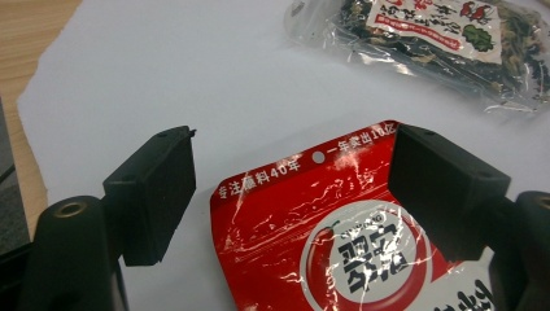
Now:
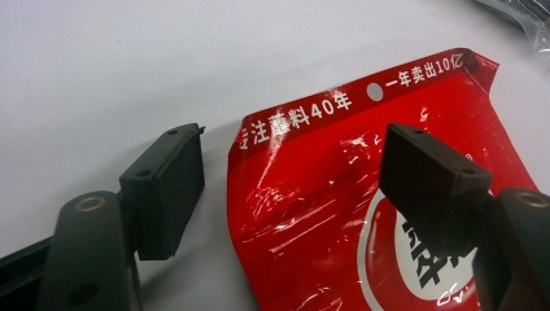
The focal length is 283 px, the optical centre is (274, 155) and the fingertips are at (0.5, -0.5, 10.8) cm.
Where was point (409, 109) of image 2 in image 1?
[346, 167]
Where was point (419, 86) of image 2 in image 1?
[356, 150]
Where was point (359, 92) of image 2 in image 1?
[306, 158]
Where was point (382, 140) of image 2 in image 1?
[323, 190]
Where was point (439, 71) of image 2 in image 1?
[374, 138]
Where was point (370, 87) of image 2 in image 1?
[315, 154]
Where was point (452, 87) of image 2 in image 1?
[386, 148]
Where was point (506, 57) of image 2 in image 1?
[459, 115]
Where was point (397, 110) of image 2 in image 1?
[336, 169]
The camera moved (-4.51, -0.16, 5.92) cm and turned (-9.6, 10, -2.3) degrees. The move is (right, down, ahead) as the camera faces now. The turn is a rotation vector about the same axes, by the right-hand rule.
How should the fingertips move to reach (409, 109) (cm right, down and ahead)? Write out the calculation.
In image 1: (346, 167)
Lens distortion: small
Corrected for the turn = (346, 167) rotated by (9.6, -10, 2.3) degrees = (296, 121)
Parallax in x = 296 - 409 = -113 px
Pixels from centre = 296 - 274 = 22 px
Depth = (focal length * move right - pixels from centre * move ahead) / parallax = (283 * (-4.51) - 22 * 5.92) / (-113) = (-1276.33 - 130.24) / (-113) = -1406.57 / (-113) = 12.4 cm
Right of the camera = (x - centre x) * depth / focal length = (409 - 274) * 12.4 / 283 = 5.9 cm
Down from the camera = (y - centre y) * depth / focal length = (109 - 155) * 12.4 / 283 = -2.0 cm
From the fingertips = (right, down, depth) - fingertips = (5.9, -2.0, 12.4) - (0.5, -0.5, 10.8) = (5.4, -1.5, 1.6) cm
Would closing now pinch that exact spot? no
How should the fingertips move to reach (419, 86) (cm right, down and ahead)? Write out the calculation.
In image 1: (356, 150)
Lens distortion: small
Corrected for the turn = (356, 150) rotated by (9.6, -10, 2.3) degrees = (306, 105)
Parallax in x = 306 - 419 = -113 px
Pixels from centre = 306 - 274 = 32 px
Depth = (focal length * move right - pixels from centre * move ahead) / parallax = (283 * (-4.51) - 32 * 5.92) / (-113) = (-1276.33 - 189.44) / (-113) = -1465.77 / (-113) = 13.0 cm
Right of the camera = (x - centre x) * depth / focal length = (419 - 274) * 13.0 / 283 = 6.7 cm
Down from the camera = (y - centre y) * depth / focal length = (86 - 155) * 13.0 / 283 = -3.2 cm
From the fingertips = (right, down, depth) - fingertips = (6.7, -3.2, 13.0) - (0.5, -0.5, 10.8) = (6.2, -2.7, 2.2) cm
Would closing now pinch that exact spot? no
